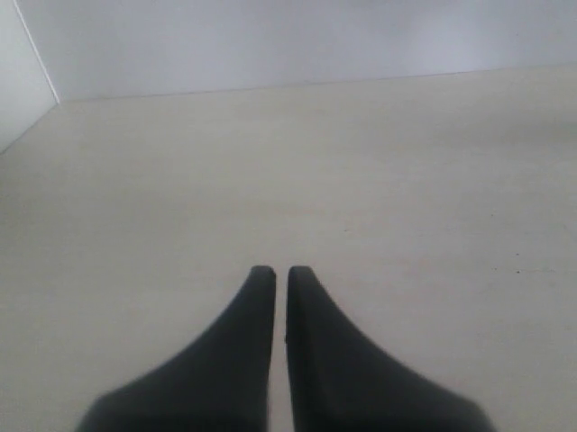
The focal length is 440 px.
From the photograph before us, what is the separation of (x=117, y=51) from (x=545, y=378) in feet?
2.082

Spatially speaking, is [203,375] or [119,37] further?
[119,37]

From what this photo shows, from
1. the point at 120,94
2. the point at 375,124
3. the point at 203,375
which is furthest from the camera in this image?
the point at 120,94

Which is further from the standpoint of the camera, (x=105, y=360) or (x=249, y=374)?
(x=105, y=360)

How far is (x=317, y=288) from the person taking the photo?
0.104m

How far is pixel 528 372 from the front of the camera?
0.272 metres

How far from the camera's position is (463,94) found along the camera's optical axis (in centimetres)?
58.7

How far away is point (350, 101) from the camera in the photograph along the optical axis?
60.6 centimetres

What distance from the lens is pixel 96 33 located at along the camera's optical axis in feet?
2.067

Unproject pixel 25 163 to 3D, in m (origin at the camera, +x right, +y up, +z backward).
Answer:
(-0.327, 0.041, -0.562)

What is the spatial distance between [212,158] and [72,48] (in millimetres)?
305

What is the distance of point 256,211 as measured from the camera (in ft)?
1.412

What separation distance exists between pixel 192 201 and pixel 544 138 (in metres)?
0.381

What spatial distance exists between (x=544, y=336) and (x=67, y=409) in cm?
31.0

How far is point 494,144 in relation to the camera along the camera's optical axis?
0.481 meters

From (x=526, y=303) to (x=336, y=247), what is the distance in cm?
14.4

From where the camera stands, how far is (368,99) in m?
0.605

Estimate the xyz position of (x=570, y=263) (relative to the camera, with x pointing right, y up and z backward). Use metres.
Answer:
(0.213, -0.051, -0.338)

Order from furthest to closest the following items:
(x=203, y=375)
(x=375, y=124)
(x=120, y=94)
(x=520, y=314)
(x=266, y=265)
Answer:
(x=120, y=94), (x=375, y=124), (x=266, y=265), (x=520, y=314), (x=203, y=375)

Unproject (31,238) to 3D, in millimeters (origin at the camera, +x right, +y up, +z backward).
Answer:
(-248, -42, -435)

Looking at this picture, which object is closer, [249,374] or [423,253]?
[249,374]

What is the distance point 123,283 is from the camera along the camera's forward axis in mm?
372

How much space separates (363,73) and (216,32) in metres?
0.215
